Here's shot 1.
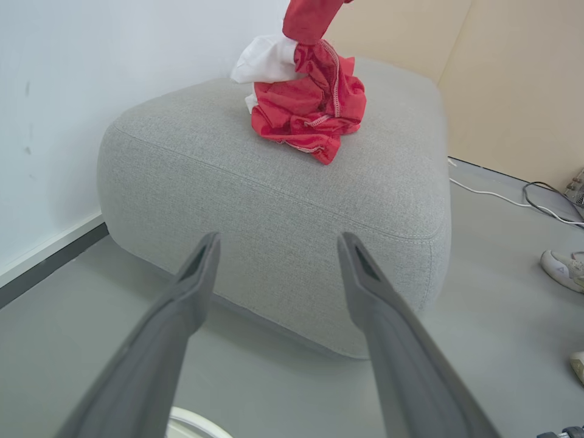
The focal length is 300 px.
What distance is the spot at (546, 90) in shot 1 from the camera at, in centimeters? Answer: 122 centimetres
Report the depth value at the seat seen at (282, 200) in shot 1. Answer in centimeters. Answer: 38 centimetres
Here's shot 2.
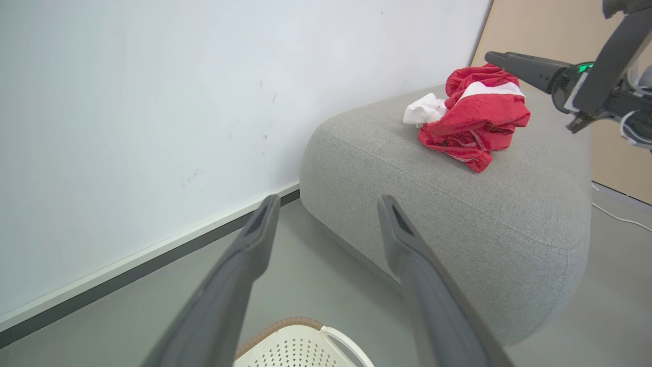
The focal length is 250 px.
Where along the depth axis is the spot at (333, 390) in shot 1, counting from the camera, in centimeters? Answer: 51 centimetres
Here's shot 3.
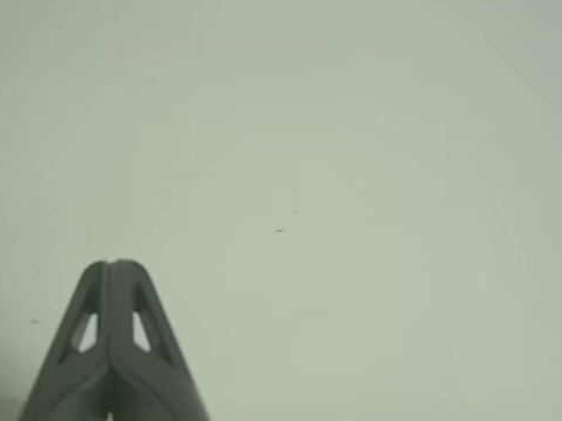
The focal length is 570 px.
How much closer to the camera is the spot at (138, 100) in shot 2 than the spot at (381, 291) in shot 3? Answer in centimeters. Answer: 39 centimetres
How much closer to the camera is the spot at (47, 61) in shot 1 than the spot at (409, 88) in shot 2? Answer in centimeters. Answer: 57 centimetres
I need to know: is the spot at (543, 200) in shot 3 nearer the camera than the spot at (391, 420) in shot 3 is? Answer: Yes
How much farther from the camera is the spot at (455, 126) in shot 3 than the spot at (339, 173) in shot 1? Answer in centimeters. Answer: 30 centimetres
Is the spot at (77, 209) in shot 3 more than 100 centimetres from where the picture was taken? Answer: No
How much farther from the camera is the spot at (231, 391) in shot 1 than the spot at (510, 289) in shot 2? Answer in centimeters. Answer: 12 centimetres
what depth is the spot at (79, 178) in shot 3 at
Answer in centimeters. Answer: 64 centimetres
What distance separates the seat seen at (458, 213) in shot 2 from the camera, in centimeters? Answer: 39 centimetres
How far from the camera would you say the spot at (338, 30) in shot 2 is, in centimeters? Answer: 63 centimetres
